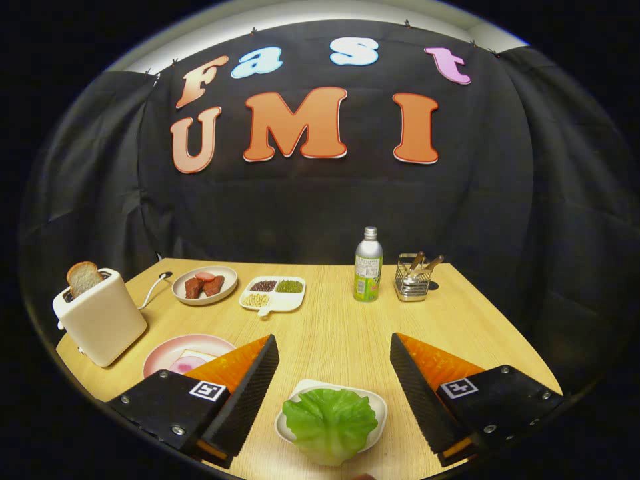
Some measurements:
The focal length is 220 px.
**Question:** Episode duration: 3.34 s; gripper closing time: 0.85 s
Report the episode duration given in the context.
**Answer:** The episode duration is 3.34 s.

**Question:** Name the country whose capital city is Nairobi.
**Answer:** Nairobi is the capital of Kenya.

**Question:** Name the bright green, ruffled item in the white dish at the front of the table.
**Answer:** A lettuce leaf

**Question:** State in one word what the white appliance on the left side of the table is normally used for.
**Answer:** Toasting

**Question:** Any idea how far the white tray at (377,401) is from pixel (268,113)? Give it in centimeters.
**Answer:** They're about 94.9 centimeters apart.

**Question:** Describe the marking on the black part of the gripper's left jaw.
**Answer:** A black-and-white square marker

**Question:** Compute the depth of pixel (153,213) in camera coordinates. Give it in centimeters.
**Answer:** 93.9 centimeters or so.

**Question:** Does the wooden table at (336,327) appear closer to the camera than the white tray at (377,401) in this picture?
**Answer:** nope

